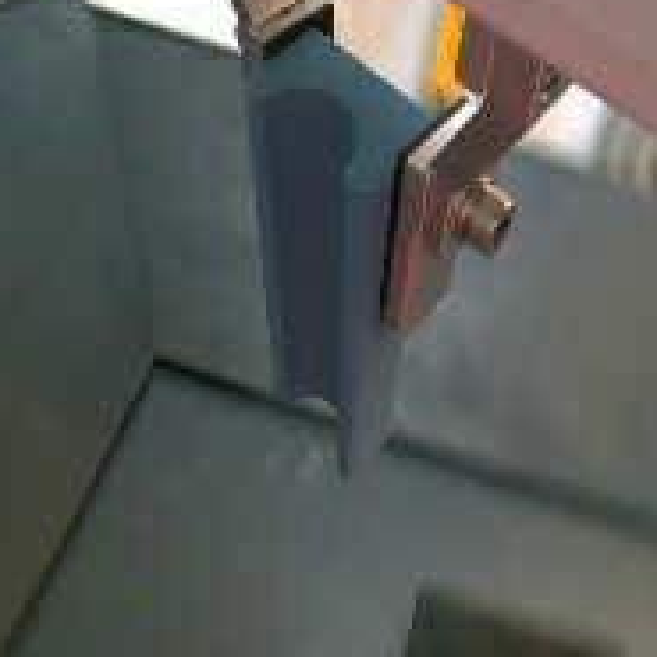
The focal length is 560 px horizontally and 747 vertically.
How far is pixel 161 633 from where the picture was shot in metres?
0.30

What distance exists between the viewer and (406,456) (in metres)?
0.43

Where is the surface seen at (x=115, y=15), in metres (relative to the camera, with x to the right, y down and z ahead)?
(-0.180, -0.198, 0.468)

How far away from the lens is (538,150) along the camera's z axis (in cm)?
46.9

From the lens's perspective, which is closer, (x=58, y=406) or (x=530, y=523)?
(x=58, y=406)

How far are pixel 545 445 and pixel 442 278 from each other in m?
0.34

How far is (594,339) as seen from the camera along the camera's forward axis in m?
0.45

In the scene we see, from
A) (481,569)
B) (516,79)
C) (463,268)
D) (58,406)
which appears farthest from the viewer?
(463,268)

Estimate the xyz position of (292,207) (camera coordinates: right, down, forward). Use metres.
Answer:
(-0.009, -0.023, 0.144)

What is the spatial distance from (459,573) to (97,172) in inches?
13.38

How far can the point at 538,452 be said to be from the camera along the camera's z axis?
429 millimetres

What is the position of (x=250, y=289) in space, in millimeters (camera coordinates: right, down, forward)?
(-61, -23, 435)

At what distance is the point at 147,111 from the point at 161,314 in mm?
128

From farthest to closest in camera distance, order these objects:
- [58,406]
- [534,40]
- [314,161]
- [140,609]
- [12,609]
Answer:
1. [58,406]
2. [140,609]
3. [12,609]
4. [314,161]
5. [534,40]

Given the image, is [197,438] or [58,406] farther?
[197,438]

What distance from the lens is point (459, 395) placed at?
16.97 inches

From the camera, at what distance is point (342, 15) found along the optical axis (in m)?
0.52

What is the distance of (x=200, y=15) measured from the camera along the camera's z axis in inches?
19.19

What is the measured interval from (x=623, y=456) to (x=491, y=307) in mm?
133

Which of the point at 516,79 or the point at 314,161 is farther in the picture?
the point at 314,161

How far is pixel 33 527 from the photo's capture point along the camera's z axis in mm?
298

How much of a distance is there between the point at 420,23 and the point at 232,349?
0.29 m
